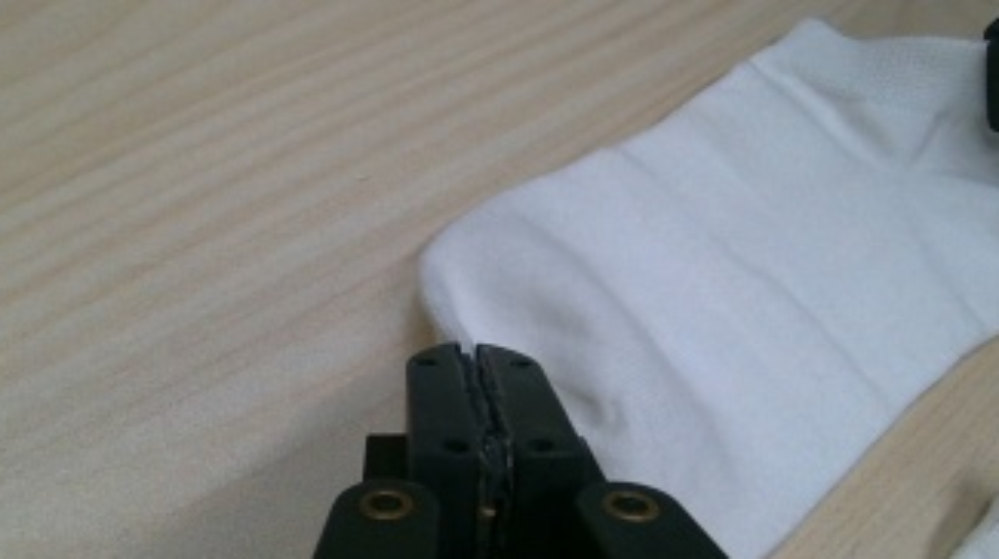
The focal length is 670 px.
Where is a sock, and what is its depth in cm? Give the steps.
Position in the image: (748, 274)
Edges: (659, 126), (898, 411)
Span in pixels = sqrt((898 - 659)^2 + (411 - 126)^2) = 372 px
True span ≈ 7.9 cm
Distance from the camera = focal length * true span / span in pixels = 670 * 7.9 / 372 = 14.2 cm
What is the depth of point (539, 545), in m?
0.075
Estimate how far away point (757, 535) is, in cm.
10.2
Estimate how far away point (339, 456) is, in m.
0.114
